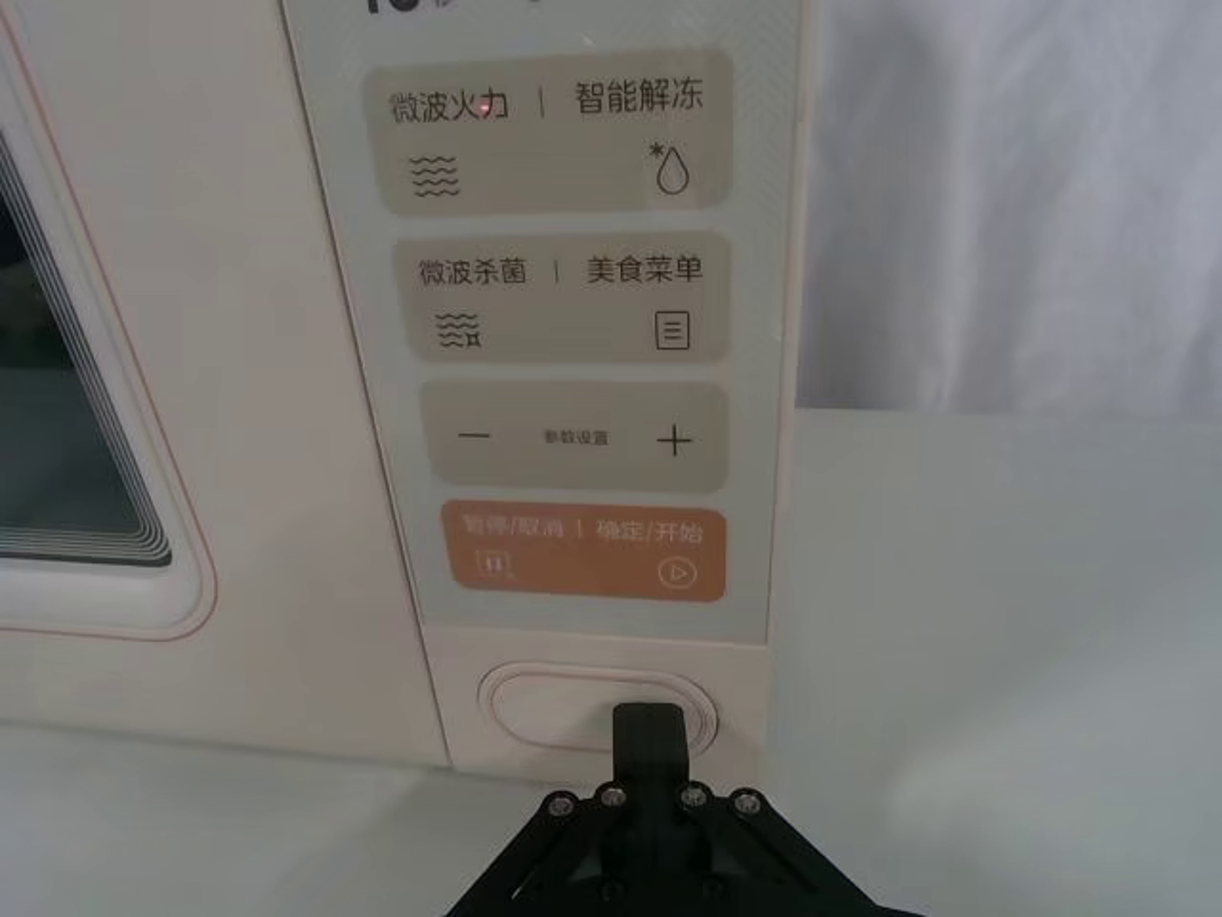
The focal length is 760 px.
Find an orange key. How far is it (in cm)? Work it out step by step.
Position in the image: (583, 551)
Edge pixels: (447, 541), (726, 557)
Apparent size = √((726 − 447)² + (557 − 541)²) = 279 px
Actual size ≈ 5.8 cm
Distance from the camera = focal length × actual size / apparent size = 760 × 5.8 / 279 = 15.8 cm
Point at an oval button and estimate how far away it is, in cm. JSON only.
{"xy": [545, 705], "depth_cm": 17.9}
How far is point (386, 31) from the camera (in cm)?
11.3
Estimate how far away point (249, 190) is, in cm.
12.9
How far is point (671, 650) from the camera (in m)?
0.165
